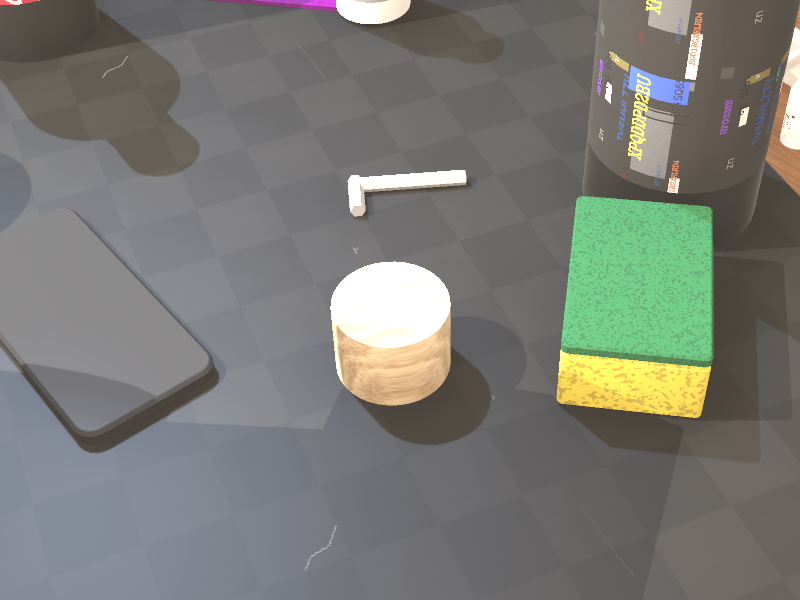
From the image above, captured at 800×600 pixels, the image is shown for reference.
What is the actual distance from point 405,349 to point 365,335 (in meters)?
0.018

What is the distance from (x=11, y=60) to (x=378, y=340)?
349 millimetres

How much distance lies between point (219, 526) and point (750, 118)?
11.71 inches

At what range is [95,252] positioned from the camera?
64.7 cm

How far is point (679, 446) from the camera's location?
0.563m

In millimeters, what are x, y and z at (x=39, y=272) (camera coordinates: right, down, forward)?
(-176, -13, 638)

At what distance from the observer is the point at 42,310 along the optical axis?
62.0 centimetres

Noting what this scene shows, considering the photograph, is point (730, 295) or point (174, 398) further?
point (730, 295)

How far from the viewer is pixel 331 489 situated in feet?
1.812

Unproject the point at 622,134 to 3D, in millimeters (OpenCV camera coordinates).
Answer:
(104, -77, 610)

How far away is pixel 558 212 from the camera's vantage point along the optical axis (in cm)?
67.0

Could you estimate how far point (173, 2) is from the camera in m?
0.817

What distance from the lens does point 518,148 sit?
2.319ft

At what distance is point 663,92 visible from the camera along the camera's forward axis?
580 mm

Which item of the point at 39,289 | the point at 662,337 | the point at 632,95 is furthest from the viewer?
the point at 39,289

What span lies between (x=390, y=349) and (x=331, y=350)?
0.190 ft

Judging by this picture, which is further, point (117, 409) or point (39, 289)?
point (39, 289)
